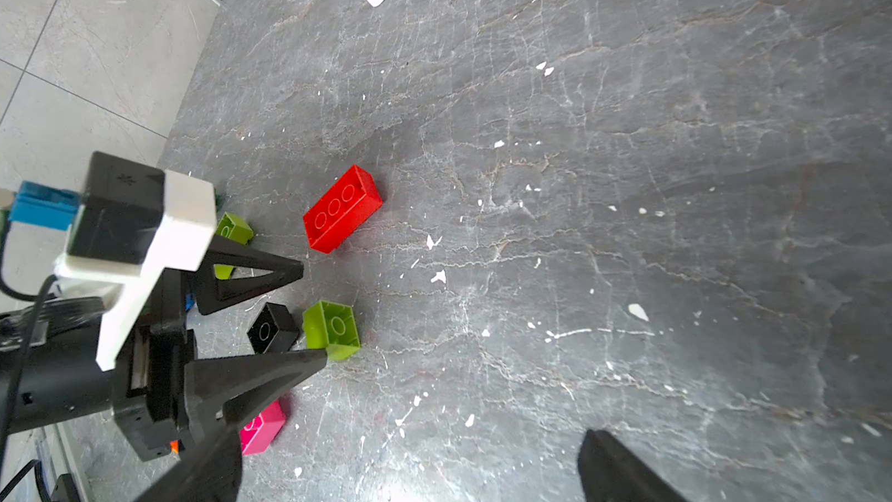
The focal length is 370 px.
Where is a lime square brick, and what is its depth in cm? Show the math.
Position in the image: (330, 327)
Opposite edges: (306, 336), (355, 324)
Size in the image = √((355 − 306)² + (336 − 324)²) = 50 px
Actual size ≈ 3.5 cm
Distance from the camera = focal length × actual size ÷ size in the image = 370 × 3.5 ÷ 50 = 25.9 cm
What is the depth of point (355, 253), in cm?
29.6
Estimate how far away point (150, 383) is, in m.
0.187
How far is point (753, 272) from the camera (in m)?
0.157
